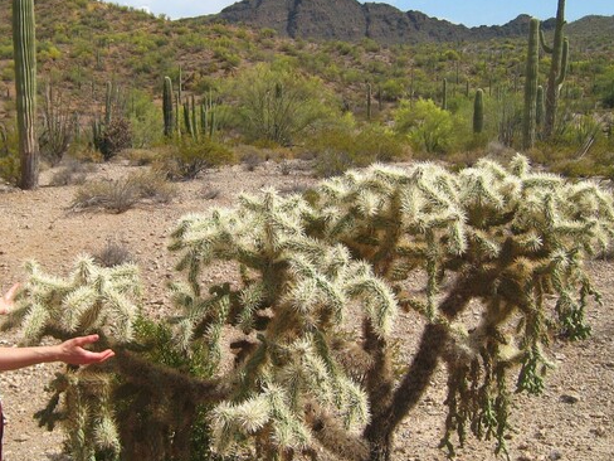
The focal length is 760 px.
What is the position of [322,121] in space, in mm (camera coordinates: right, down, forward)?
(497, -3563, 24825)

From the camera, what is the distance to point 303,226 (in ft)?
13.0

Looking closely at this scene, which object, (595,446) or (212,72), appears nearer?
(595,446)

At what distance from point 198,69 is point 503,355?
3603 cm

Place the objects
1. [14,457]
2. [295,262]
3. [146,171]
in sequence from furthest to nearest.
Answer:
[146,171] → [14,457] → [295,262]

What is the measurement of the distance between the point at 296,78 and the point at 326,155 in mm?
8805

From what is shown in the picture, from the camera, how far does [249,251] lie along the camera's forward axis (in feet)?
12.1

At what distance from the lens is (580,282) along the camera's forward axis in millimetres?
4148

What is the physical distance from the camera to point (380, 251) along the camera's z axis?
3.86 m

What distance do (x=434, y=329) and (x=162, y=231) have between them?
724 cm

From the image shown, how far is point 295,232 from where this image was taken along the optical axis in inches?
144

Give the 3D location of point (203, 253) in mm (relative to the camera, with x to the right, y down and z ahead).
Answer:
(-505, 112, 3666)

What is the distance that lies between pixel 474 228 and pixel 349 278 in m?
0.85

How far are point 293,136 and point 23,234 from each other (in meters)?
15.1

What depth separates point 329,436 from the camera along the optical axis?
11.9 ft

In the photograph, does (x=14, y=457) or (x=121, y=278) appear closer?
(x=121, y=278)

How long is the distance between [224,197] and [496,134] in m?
13.9

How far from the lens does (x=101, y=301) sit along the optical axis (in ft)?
11.4

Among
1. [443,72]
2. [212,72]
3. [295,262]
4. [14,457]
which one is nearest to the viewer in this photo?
[295,262]

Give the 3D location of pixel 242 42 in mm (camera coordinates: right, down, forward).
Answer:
(-3949, -11464, 45637)

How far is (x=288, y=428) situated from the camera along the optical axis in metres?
3.07

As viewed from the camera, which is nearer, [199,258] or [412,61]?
[199,258]

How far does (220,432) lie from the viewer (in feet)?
9.95
